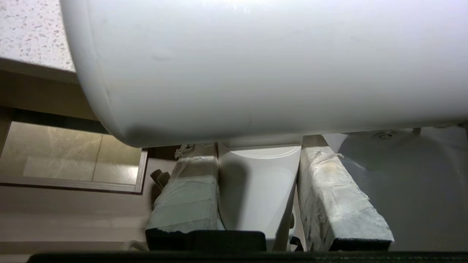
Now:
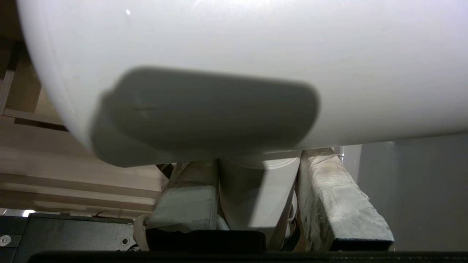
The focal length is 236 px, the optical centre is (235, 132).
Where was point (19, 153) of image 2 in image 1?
out of view
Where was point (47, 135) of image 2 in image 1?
[6, 195]
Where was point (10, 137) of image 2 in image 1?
out of view
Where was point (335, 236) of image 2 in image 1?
on the gripper
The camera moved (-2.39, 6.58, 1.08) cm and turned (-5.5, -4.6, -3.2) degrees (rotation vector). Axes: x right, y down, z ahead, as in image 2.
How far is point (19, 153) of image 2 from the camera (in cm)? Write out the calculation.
Match in image 1: out of view, so can't triangulate
Depth ≈ 65.3 cm
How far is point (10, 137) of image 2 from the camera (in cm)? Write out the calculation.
Match in image 1: out of view, so can't triangulate
Depth ≈ 64.5 cm
